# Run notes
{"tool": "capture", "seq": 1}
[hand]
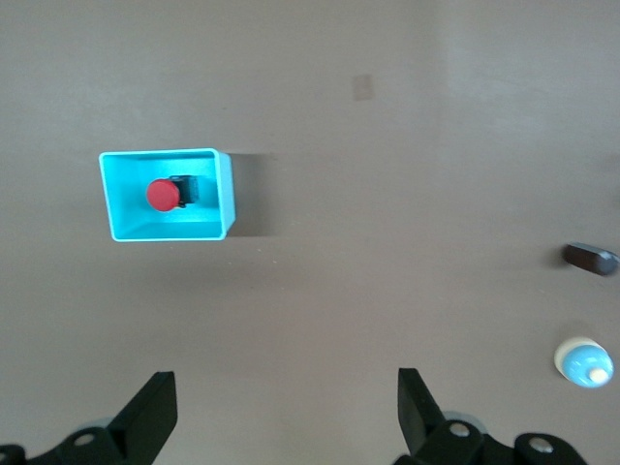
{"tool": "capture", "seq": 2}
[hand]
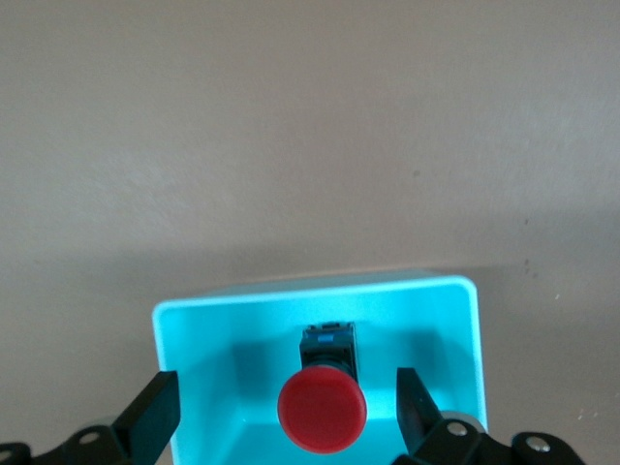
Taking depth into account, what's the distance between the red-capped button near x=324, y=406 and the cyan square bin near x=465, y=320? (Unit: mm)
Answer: 72 mm
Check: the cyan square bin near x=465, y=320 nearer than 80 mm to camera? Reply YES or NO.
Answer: NO
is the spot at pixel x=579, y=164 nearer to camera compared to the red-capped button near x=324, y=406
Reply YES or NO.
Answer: NO
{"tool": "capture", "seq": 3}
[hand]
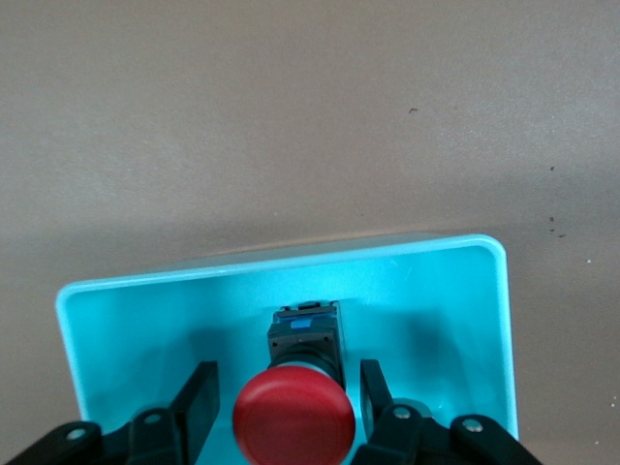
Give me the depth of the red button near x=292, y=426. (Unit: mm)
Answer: 114 mm
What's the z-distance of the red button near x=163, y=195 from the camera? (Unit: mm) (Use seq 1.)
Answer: 438 mm
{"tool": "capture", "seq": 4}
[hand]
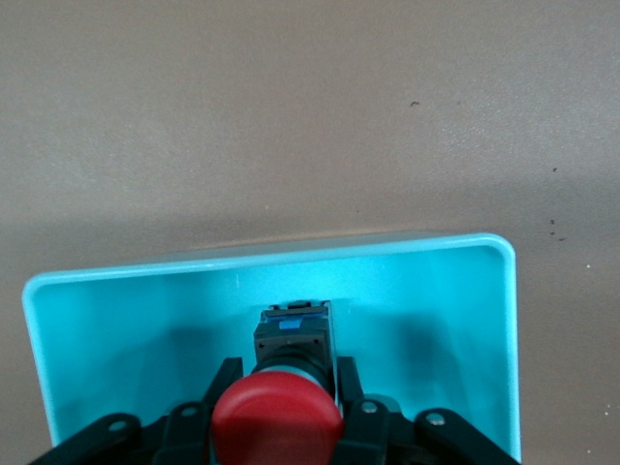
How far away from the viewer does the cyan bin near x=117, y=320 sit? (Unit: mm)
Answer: 147 mm
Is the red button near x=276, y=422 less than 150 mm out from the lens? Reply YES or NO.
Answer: YES
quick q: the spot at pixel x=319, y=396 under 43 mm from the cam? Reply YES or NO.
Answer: NO
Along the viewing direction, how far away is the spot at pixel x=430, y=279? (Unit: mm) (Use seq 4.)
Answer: 169 mm
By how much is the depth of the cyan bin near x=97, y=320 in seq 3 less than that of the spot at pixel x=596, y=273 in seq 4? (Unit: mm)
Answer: 36 mm
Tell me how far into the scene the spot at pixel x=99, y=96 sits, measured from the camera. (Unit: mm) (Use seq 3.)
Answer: 184 mm
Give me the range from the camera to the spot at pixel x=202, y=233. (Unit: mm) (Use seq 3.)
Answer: 189 mm
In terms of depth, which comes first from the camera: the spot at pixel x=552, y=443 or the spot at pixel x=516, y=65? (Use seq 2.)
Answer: The spot at pixel x=552, y=443
